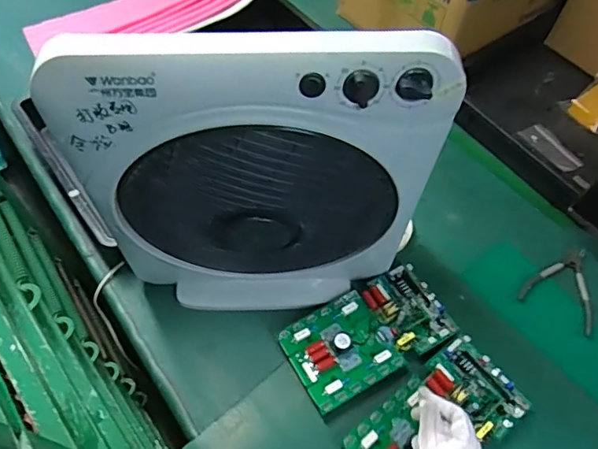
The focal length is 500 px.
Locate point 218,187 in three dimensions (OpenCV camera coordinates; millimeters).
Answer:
(-84, -39, 511)

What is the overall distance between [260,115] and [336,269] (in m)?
0.358

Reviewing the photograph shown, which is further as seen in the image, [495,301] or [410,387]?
[495,301]

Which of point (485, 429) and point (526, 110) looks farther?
point (526, 110)

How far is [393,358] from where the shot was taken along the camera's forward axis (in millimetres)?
673

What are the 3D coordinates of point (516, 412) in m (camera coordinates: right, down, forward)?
(0.276, 0.238, 0.636)

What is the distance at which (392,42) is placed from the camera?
0.407 m

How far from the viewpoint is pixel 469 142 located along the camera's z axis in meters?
0.955

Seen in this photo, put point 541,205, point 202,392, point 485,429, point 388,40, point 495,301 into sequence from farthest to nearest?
1. point 541,205
2. point 495,301
3. point 202,392
4. point 485,429
5. point 388,40

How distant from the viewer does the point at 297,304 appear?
0.746m

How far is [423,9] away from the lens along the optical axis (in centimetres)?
87.7

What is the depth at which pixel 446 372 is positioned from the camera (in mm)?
656

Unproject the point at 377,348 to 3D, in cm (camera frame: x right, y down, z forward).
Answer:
(10.6, 16.9, 67.6)

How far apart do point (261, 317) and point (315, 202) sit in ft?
0.875

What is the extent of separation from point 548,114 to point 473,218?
26.8 centimetres

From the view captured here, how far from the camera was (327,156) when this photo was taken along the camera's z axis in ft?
1.588

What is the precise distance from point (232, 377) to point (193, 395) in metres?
0.056

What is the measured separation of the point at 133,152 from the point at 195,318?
1.094 feet

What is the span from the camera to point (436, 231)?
0.824 meters

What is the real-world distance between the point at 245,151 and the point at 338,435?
387mm

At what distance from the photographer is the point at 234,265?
68.4 centimetres

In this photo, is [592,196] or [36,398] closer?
[36,398]

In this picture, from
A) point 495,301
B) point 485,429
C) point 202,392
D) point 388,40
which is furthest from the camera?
point 495,301
